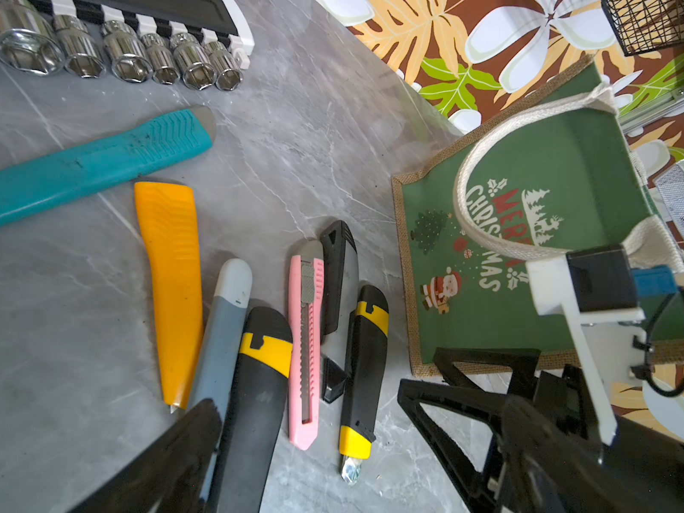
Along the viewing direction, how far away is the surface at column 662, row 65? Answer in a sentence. The z-distance from the camera to the surface at column 662, row 65 is 0.537 meters.
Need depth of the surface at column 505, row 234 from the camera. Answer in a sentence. Relative to the camera, the surface at column 505, row 234 sits at a depth of 0.273 meters.
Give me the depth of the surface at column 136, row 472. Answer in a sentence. Seen from the camera, the surface at column 136, row 472 lies at a depth of 0.068 meters.
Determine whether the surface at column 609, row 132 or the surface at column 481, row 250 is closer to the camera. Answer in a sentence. Comparing the surface at column 609, row 132 and the surface at column 481, row 250, the smaller distance from the camera belongs to the surface at column 609, row 132.
